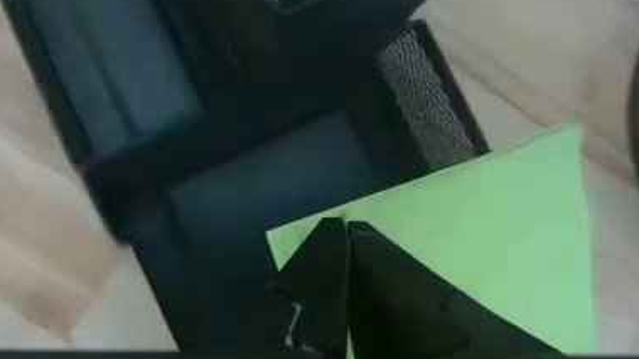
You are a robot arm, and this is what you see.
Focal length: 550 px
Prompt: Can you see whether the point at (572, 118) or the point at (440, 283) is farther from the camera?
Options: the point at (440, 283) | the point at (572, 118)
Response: the point at (572, 118)

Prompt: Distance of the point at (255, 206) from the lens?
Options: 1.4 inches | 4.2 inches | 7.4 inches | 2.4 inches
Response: 7.4 inches

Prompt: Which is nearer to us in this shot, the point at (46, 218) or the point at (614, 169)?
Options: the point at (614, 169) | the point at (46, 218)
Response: the point at (46, 218)

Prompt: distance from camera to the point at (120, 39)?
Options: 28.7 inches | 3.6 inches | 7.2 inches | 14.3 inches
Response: 7.2 inches

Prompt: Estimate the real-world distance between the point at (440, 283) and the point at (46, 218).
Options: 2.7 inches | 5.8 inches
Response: 5.8 inches

